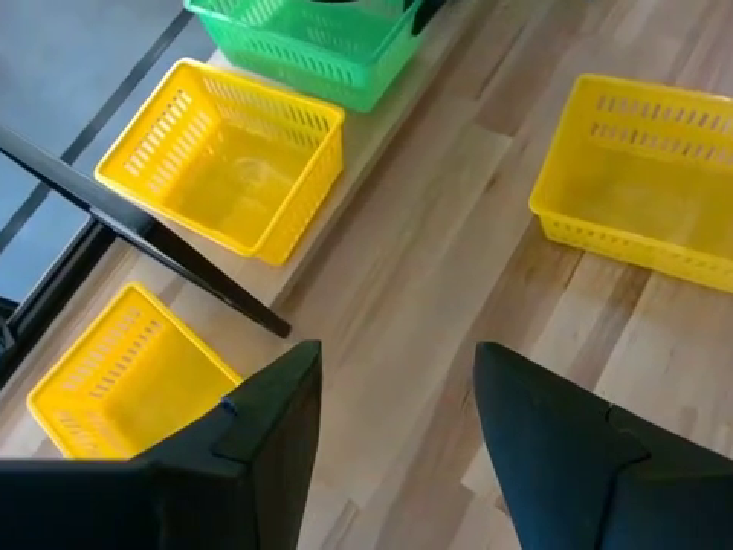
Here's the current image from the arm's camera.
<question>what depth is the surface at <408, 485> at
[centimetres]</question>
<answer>Estimated at 32.3 cm.</answer>
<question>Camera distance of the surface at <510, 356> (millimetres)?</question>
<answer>Estimated at 95 mm.</answer>
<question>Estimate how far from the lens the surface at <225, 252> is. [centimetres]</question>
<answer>Roughly 37.3 cm.</answer>
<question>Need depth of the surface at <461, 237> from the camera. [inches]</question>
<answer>Looks like 14.9 in.</answer>
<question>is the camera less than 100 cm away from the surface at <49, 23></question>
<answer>No</answer>
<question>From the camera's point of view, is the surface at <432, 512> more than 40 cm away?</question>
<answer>No</answer>
